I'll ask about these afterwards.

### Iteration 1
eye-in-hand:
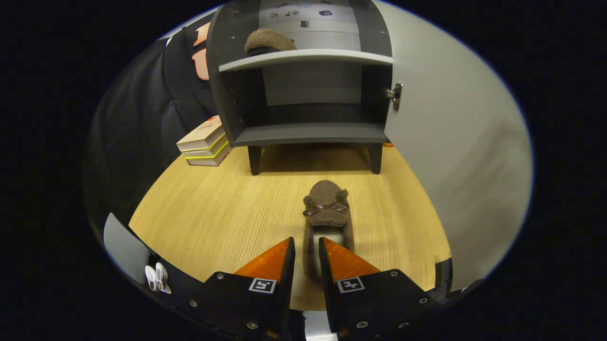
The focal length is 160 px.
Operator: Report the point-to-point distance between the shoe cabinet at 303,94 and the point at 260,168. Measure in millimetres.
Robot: Approx. 314 millimetres.
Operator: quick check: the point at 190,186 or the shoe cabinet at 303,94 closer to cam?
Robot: The point at 190,186.
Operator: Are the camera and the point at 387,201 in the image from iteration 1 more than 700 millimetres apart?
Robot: Nope.
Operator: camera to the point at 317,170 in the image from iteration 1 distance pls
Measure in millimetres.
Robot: Approx. 379 millimetres.

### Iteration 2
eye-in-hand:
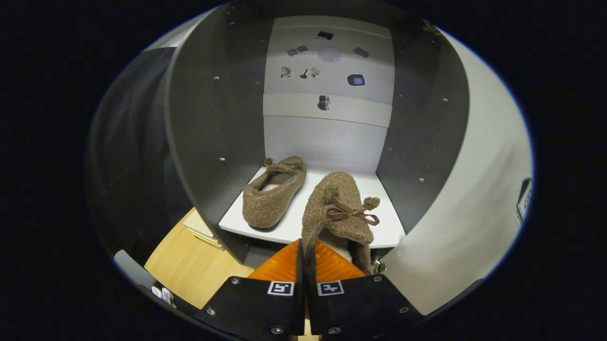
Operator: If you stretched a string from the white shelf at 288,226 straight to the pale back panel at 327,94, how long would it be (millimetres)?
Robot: Approx. 350 millimetres.
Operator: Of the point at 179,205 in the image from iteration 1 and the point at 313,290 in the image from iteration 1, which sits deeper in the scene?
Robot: The point at 179,205 in the image from iteration 1.
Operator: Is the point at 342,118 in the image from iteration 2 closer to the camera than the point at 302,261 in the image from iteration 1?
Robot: Nope.
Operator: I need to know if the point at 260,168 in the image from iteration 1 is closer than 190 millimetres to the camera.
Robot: Nope.
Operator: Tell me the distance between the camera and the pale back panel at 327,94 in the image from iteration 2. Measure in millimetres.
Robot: Approx. 334 millimetres.
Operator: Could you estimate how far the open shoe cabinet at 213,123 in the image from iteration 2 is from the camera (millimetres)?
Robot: Approx. 199 millimetres.
